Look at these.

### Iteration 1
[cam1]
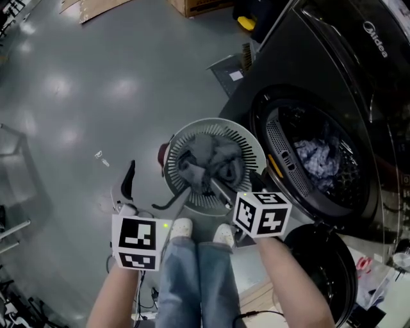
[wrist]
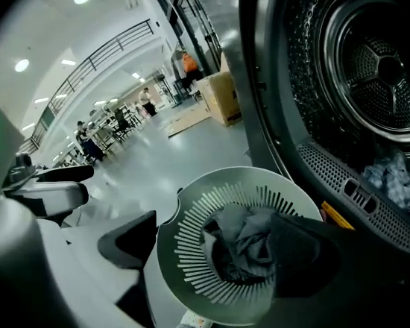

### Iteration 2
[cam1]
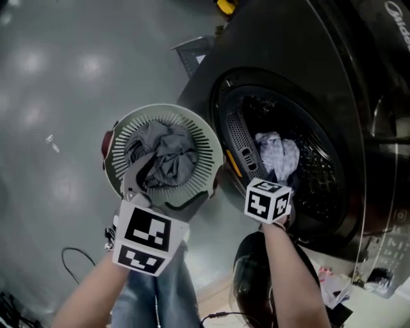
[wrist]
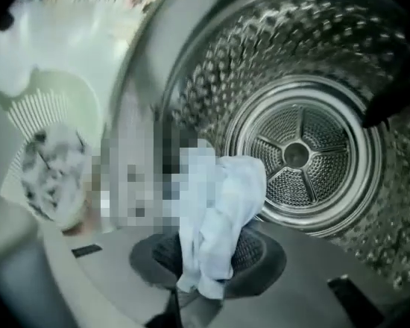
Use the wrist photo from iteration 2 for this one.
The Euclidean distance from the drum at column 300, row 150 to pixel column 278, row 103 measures 202 millimeters.
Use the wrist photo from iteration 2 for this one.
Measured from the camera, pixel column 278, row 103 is 353 millimeters away.
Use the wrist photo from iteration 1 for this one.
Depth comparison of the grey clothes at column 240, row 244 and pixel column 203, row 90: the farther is pixel column 203, row 90.
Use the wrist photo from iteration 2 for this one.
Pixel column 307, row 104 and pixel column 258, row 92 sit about 190 millimeters from each other.
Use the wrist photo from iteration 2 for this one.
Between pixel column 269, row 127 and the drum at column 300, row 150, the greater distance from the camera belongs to pixel column 269, row 127.
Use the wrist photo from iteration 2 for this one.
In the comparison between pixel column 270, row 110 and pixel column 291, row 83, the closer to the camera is pixel column 291, row 83.
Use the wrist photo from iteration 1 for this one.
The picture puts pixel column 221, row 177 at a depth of 323 millimeters.
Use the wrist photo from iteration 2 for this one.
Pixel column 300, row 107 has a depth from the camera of 302 millimeters.
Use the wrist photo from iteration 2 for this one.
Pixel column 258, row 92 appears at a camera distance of 366 millimeters.
